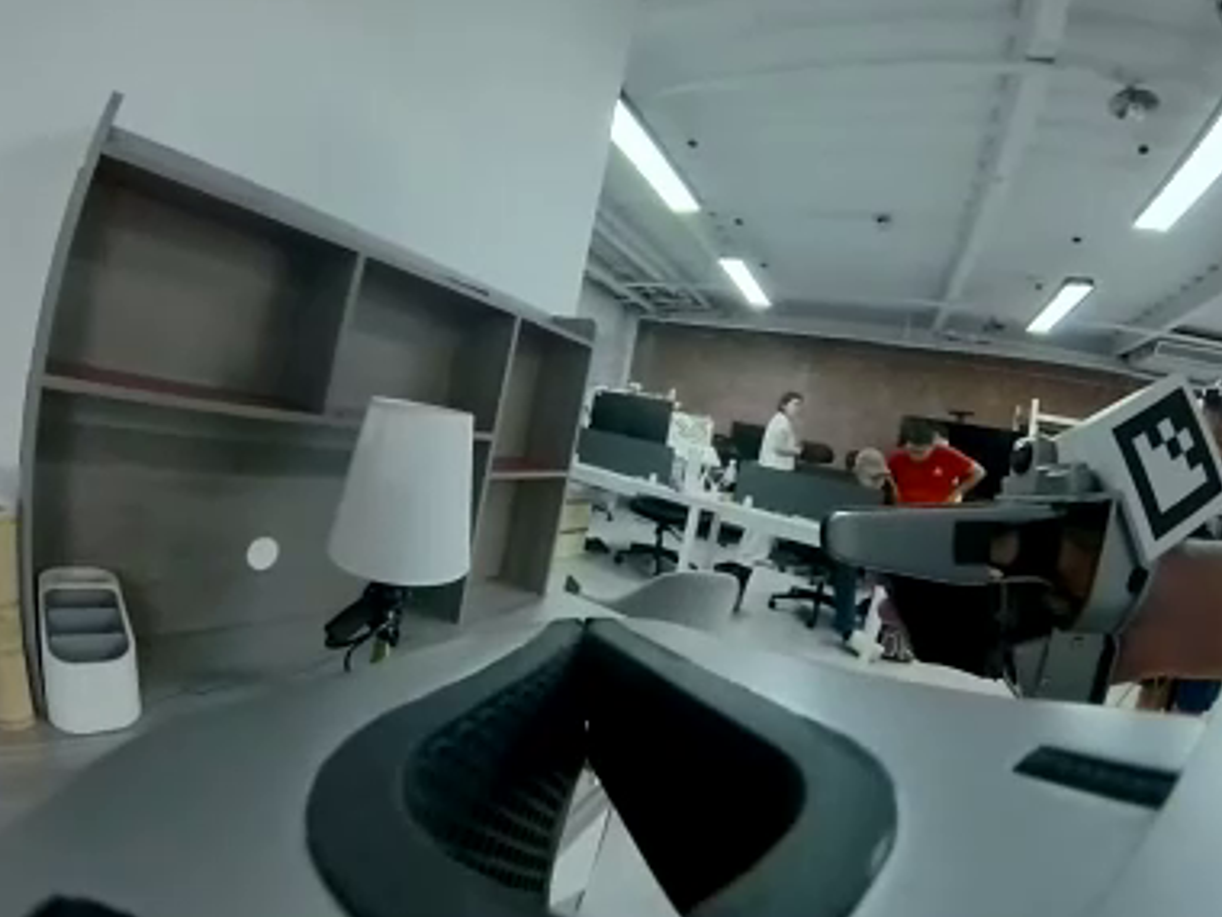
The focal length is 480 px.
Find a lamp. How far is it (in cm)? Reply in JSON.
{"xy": [400, 503], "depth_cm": 48.0}
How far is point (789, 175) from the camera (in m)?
2.970
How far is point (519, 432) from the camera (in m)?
1.119
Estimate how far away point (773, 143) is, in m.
2.692
